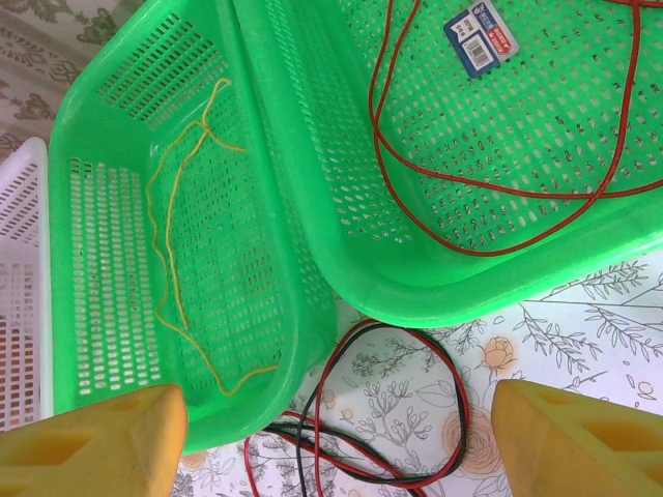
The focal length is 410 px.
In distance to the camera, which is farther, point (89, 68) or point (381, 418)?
point (89, 68)

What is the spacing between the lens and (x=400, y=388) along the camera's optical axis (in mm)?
278

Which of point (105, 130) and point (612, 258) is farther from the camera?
point (105, 130)

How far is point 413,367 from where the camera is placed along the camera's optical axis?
0.276 m

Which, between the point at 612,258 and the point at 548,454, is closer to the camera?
the point at 548,454

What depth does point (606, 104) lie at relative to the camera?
0.236m

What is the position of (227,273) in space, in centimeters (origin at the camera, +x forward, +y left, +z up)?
(38.1, 10.1, -2.4)

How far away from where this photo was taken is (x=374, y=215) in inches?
9.96

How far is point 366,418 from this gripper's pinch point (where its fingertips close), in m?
0.214

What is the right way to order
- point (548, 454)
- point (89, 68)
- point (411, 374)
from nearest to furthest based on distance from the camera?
point (548, 454), point (411, 374), point (89, 68)

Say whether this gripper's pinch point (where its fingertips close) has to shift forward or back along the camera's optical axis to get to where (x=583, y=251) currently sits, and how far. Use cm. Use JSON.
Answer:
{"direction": "forward", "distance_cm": 5.7}

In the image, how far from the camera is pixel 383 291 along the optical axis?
0.194 meters

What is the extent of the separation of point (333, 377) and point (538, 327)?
14.9cm

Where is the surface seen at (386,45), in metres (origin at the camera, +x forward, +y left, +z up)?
(0.325, -0.042, 0.164)

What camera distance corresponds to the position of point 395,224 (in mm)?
269

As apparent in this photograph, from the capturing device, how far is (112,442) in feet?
0.221

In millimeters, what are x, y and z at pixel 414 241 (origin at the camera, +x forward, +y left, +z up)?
(274, -54, 4)

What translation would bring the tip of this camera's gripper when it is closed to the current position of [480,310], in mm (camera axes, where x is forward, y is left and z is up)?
(75, -59, 10)

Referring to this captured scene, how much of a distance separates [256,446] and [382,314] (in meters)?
0.216

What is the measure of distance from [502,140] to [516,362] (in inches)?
5.59

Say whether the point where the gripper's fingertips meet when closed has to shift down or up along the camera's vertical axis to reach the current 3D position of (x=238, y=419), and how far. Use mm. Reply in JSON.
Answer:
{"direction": "down", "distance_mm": 61}

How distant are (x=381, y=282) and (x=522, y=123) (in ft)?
0.499

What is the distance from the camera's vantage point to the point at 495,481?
0.781 ft

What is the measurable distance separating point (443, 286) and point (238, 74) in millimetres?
196

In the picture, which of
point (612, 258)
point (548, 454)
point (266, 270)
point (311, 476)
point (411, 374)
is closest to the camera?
point (548, 454)

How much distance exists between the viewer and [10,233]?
1.785 feet

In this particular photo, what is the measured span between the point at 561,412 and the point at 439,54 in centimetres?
28.8
